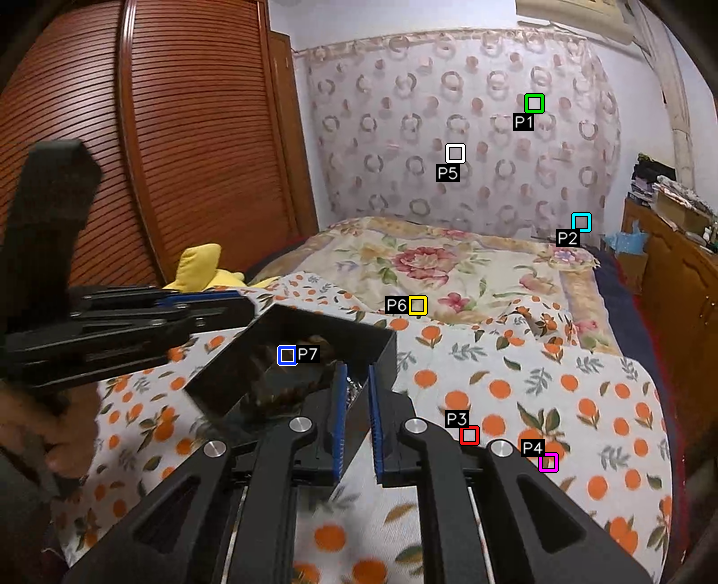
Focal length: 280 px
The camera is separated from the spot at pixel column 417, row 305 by 80.0 cm.
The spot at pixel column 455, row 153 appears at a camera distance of 161.4 cm.
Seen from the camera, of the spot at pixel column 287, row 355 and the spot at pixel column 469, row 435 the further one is the spot at pixel column 287, row 355.
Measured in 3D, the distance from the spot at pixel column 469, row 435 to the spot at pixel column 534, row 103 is 199.6 cm.
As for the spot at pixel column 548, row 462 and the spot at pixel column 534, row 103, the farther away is the spot at pixel column 534, row 103.
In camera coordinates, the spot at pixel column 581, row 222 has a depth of 138.4 cm.
